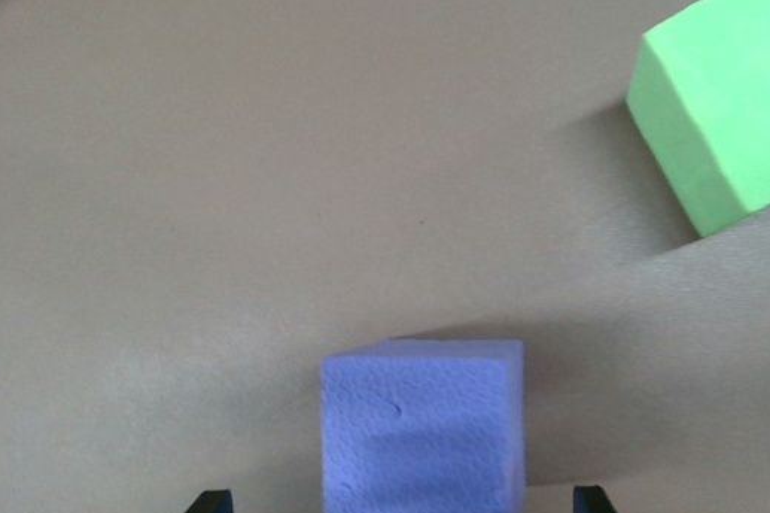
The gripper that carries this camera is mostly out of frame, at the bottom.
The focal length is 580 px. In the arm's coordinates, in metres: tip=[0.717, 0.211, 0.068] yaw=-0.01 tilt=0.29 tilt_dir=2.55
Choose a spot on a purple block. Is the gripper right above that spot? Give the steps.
Purple block: at (422, 445)
Spot straight below the gripper: (404, 497)
Gap right in the picture ≈ 0.006 m
Gap up in the picture ≈ 0.015 m
Picture right, in the arm's axes = (cos(yaw), sin(yaw)) = (cos(-0.01), sin(-0.01)) = (1.000, -0.010)
Picture up, in the arm's axes = (-sin(yaw), cos(yaw)) = (0.010, 1.000)
Move = gap right × picture right + gap up × picture up = 0.006 × (1.000, -0.010) + 0.015 × (0.010, 1.000) = (0.006, 0.015) m
Target = tip + move = (0.717, 0.211) + (0.006, 0.015) = (0.723, 0.226) m
Distance to move = √(0.006² + 0.015²) = 0.016 m
Lined up (within 0.02 m)? 0.016 < 0.02, so yes
